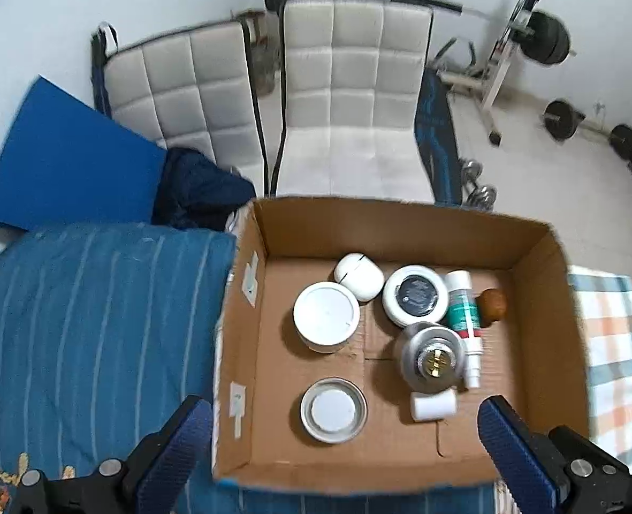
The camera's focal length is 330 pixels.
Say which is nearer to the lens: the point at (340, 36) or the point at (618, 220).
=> The point at (340, 36)
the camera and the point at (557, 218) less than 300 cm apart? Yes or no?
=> Yes
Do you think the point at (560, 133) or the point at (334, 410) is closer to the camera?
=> The point at (334, 410)
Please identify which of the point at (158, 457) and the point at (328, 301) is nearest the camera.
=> The point at (158, 457)
